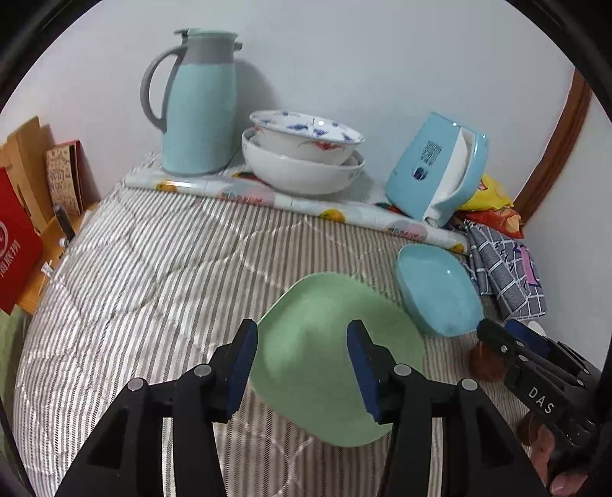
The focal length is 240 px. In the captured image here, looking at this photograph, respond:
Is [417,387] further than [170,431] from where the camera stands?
No

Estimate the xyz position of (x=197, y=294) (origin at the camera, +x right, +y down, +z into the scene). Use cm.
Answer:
(-10.6, 2.9, 22.2)

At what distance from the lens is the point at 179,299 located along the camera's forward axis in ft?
0.700

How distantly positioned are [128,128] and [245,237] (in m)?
0.437

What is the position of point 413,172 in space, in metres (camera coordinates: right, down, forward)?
(0.191, -0.160, 0.350)

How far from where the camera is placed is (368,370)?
8.2 centimetres

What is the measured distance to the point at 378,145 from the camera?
43.1 cm

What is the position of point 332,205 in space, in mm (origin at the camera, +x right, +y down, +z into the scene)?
(43, -85, 323)

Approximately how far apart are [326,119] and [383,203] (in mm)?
199

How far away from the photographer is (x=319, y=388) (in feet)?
0.590

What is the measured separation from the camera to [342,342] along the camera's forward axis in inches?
8.36

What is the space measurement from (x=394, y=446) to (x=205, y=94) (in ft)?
1.268

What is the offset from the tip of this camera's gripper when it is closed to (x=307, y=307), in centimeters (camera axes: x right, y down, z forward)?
(0.5, 0.5, 9.2)

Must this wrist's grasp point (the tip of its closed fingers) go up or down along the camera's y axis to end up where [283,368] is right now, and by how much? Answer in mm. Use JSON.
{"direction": "down", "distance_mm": 52}

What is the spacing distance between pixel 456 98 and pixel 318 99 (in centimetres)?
30.1

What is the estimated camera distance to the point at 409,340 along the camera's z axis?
20.0cm

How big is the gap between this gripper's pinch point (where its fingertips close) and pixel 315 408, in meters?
0.088

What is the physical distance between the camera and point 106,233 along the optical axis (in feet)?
0.763

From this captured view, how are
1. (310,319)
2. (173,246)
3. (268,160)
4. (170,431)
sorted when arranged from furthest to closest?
(268,160)
(173,246)
(310,319)
(170,431)

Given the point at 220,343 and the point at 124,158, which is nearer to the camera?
the point at 220,343

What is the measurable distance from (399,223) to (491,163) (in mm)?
405

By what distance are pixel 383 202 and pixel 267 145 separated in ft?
0.805

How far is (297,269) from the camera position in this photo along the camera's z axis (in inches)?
10.70

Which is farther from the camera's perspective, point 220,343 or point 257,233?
point 257,233

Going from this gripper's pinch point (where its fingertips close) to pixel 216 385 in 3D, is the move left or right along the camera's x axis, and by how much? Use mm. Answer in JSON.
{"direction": "left", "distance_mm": 30}

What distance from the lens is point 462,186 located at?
270 millimetres

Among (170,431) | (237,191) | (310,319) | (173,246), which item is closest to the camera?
(170,431)
